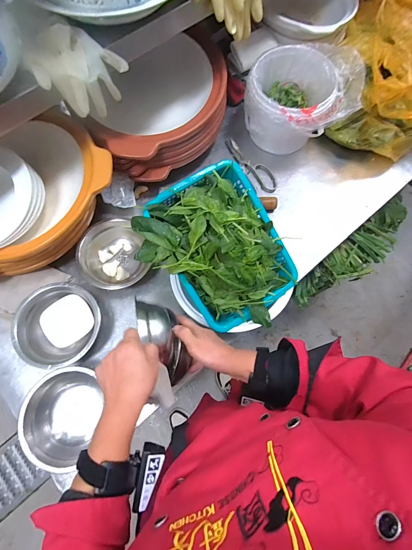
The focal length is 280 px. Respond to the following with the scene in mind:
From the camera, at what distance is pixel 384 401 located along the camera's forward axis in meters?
0.31

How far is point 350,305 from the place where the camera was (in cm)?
153.5

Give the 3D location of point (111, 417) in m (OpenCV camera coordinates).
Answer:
(-0.117, 0.176, 0.347)

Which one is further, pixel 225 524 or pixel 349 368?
pixel 349 368

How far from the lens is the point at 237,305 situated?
548 mm

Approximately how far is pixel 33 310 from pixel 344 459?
1.956 feet

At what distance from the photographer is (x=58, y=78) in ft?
1.48

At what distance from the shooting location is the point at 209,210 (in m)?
0.49

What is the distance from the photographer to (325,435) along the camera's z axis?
21.7 cm

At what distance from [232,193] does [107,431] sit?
0.41m

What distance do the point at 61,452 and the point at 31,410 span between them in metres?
0.09

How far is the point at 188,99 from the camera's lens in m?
0.71

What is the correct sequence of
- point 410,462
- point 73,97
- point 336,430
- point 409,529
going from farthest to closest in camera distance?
point 73,97
point 336,430
point 410,462
point 409,529

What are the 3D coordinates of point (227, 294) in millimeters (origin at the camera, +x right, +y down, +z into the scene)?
(41, 38, 540)

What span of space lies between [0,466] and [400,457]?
1688 mm

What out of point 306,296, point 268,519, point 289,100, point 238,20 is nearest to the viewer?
point 268,519

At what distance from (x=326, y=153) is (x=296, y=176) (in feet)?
0.40

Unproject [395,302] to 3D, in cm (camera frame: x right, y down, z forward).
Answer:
(105.3, 15.4, 154.8)

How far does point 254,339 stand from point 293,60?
3.830 feet

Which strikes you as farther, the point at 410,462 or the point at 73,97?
the point at 73,97

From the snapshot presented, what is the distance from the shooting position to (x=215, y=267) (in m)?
0.52

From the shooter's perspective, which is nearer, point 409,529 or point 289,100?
point 409,529

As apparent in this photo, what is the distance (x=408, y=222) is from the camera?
1802 millimetres
